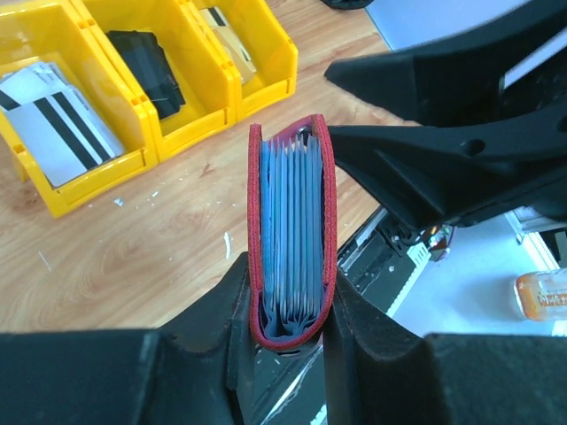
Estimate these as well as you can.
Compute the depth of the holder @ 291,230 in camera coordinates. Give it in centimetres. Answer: 11.2
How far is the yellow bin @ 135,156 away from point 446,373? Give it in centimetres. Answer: 42.1
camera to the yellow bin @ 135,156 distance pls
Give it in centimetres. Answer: 40.9
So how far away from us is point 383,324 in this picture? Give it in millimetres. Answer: 83
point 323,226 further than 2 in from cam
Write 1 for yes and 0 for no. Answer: 1
